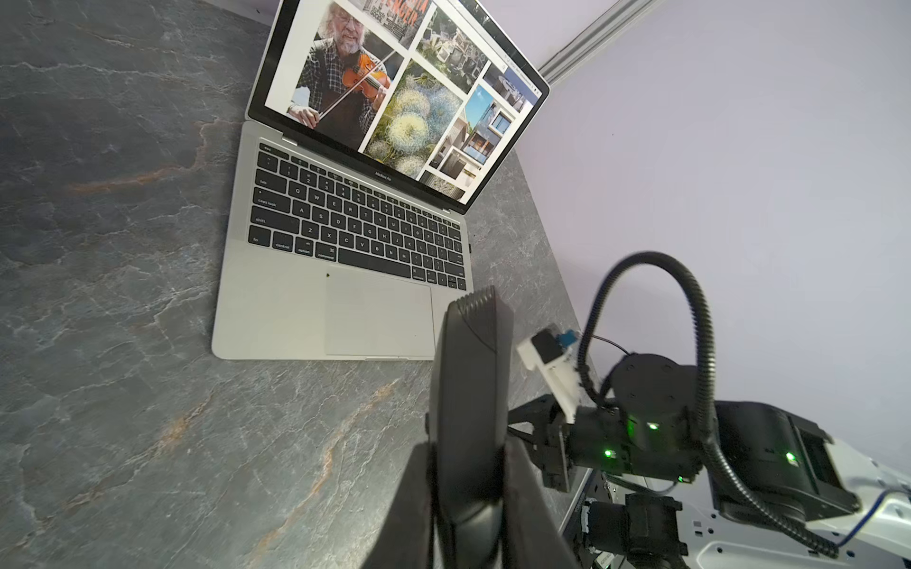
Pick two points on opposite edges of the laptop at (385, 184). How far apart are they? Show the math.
True size ~ 30.7 cm
Endpoints: (237, 163), (476, 197)
Size in the image = sqrt((476 - 237)**2 + (197 - 163)**2) = 241 px
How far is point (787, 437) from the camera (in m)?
0.231
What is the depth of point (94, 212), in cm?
22.0
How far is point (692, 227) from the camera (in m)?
0.622
